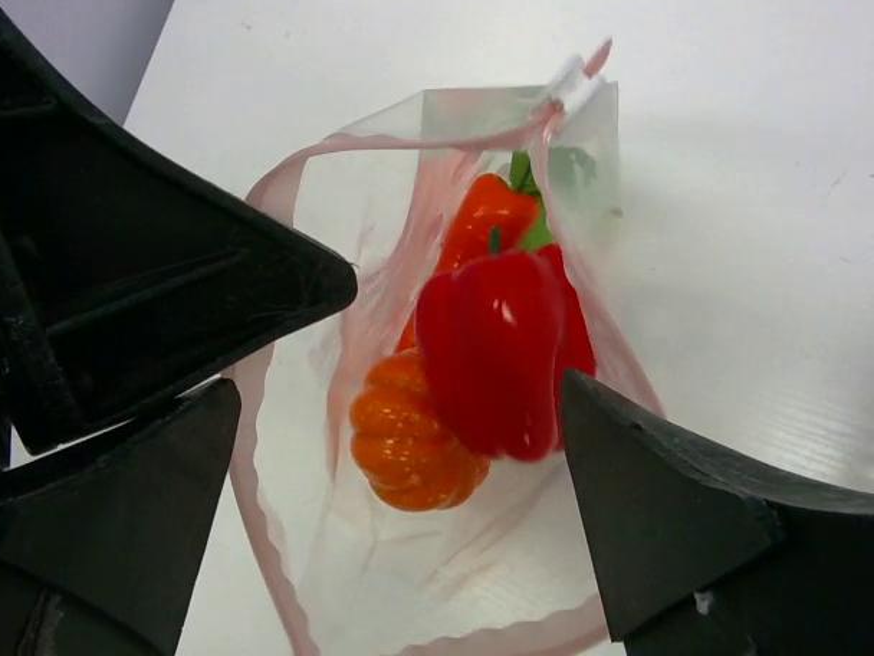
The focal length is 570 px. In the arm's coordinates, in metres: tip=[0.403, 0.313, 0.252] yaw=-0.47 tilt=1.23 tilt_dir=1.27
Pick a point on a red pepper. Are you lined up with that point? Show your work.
Red pepper: at (502, 328)
Where the gripper would land if it went straight down: (503, 428)
Error right in the image: about 0.008 m
Error up in the image: about 0.035 m
Image right, in the arm's axes = (cos(yaw), sin(yaw)) = (cos(-0.47), sin(-0.47)) = (0.892, -0.453)
Image up, in the arm's axes = (-sin(yaw), cos(yaw)) = (0.453, 0.892)
Move = error right * image right + error up * image up = 0.008 * (0.892, -0.453) + 0.035 * (0.453, 0.892) = (0.023, 0.028) m
New position = tip + move = (0.403, 0.313) + (0.023, 0.028) = (0.426, 0.341) m
Distance to move = sqrt(0.023^2 + 0.028^2) = 0.036 m
Lined up (within 0.02 m)? 0.036 >= 0.02, so no
